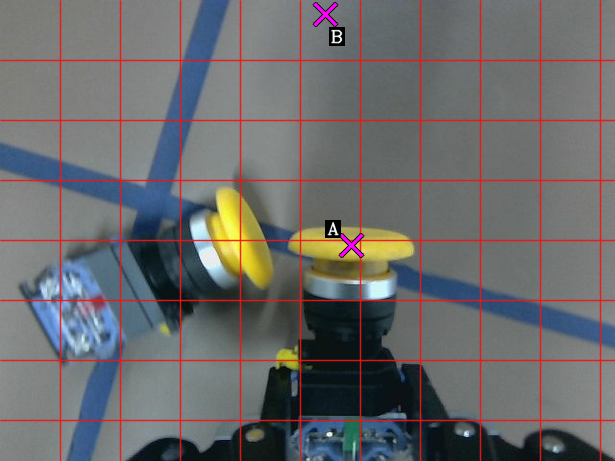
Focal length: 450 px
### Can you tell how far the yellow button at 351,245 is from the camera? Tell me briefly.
About 5.0 inches from the camera.

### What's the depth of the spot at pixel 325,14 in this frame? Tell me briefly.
Looks like 6.9 inches.

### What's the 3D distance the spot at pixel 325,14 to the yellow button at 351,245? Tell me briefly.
Approximately 4.0 inches.

